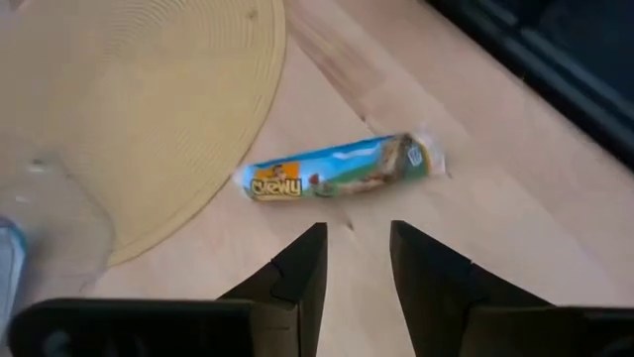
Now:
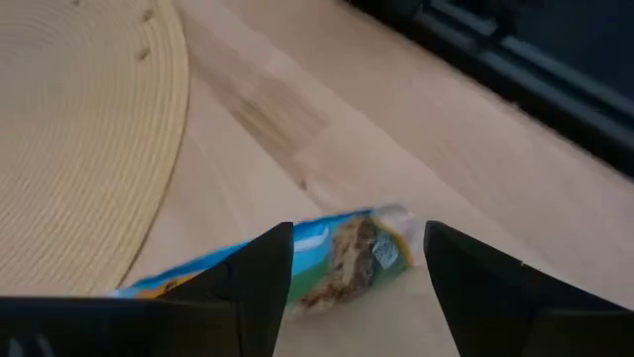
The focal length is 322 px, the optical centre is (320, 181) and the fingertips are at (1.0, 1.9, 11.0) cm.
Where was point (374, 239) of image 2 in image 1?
[409, 146]
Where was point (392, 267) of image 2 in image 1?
[418, 167]
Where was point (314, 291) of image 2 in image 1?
[368, 175]
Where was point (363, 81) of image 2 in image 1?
[414, 51]
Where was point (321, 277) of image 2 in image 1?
[372, 169]
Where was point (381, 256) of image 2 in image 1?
[412, 157]
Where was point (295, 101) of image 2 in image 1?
[364, 61]
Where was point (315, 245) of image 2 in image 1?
[369, 153]
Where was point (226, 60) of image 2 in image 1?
[315, 26]
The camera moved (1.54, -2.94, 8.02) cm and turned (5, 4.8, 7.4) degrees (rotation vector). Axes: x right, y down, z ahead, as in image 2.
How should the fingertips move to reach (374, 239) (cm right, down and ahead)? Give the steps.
Match in image 1: (409, 146)
Lens distortion: small
Without the rotation = (409, 146) rotated by (-5, -4.8, -7.4) degrees = (377, 165)
Shift in y = 165 - 239 = -74 px
Pixels from centre = 165 - 181 = -16 px
Depth = (focal length × move down - pixels from centre × move ahead) / shift = (322 × (-2.94) - (-16) × 8.02) / (-74) = (-946.68 - (-128.32)) / (-74) = -818.36 / (-74) = 11.1 cm
Right of the camera = (x - centre x) × depth / focal length = (374 - 320) × 11.1 / 322 = 1.9 cm
Down from the camera = (y - centre y) × depth / focal length = (239 - 181) × 11.1 / 322 = 2.0 cm
Offset = (right, down, depth) - fingertips = (1.9, 2.0, 11.1) - (1.0, 1.9, 11.0) = (0.9, 0.1, 0.1) cm
If I closed now, would that point be between the fingertips? yes
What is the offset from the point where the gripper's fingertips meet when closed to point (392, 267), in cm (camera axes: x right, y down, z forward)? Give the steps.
Match in image 1: (418, 167)
Lens distortion: small
Without the rotation = (418, 167) rotated by (-5, -4.8, -7.4) degrees = (388, 185)
Shift in y = 185 - 267 = -82 px
Pixels from centre = 185 - 181 = 4 px
Depth = (focal length × move down - pixels from centre × move ahead) / shift = (322 × (-2.94) - 4 × 8.02) / (-82) = (-946.68 - 32.08) / (-82) = -978.76 / (-82) = 11.9 cm
Right of the camera = (x - centre x) × depth / focal length = (392 - 320) × 11.9 / 322 = 2.7 cm
Down from the camera = (y - centre y) × depth / focal length = (267 - 181) × 11.9 / 322 = 3.2 cm
Offset = (right, down, depth) - fingertips = (2.7, 3.2, 11.9) - (1.0, 1.9, 11.0) = (1.7, 1.3, 0.9) cm
If I closed now, would that point be between the fingertips? maybe
